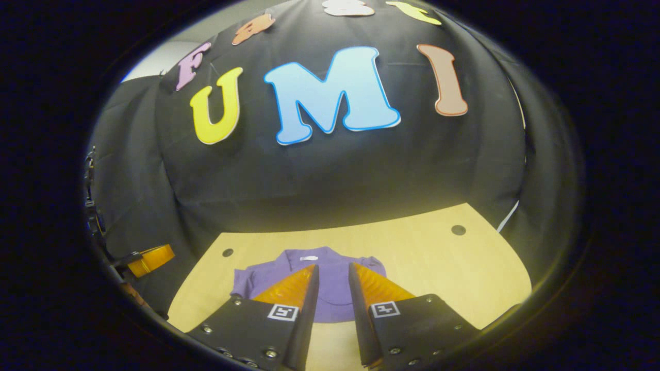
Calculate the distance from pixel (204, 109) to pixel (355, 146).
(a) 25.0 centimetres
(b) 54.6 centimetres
(b) 54.6 centimetres
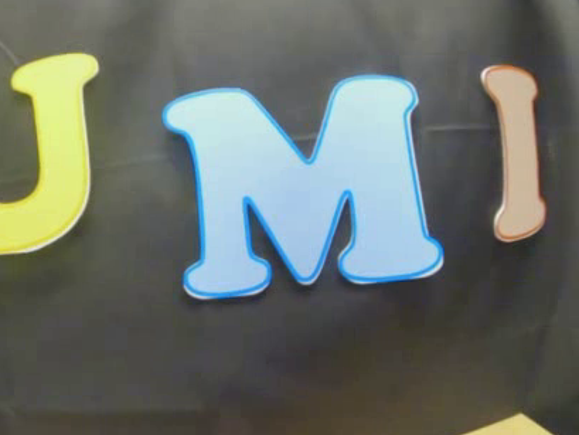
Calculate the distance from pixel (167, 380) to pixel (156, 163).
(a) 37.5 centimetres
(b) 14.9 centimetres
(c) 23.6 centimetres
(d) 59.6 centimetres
(a) 37.5 centimetres
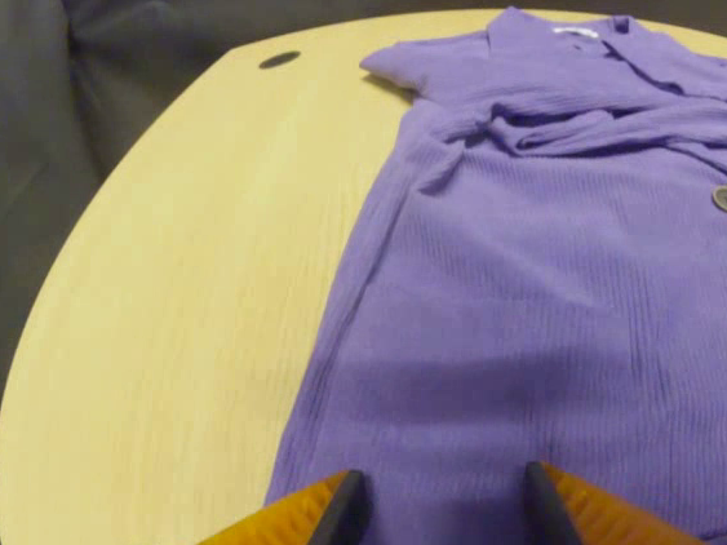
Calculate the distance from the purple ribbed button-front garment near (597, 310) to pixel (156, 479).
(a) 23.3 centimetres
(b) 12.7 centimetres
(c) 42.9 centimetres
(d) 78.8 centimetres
(a) 23.3 centimetres
